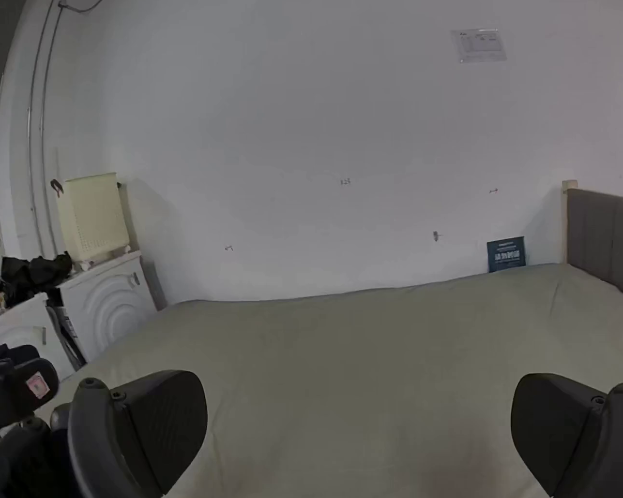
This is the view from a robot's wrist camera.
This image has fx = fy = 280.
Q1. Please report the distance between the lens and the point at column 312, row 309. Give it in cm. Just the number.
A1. 107.8

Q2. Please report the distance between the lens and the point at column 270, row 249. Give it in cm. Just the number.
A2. 129.3

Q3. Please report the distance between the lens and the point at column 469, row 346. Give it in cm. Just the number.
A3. 59.0

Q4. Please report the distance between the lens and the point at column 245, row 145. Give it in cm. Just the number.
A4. 120.3

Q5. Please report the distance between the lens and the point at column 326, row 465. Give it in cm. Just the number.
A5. 39.2

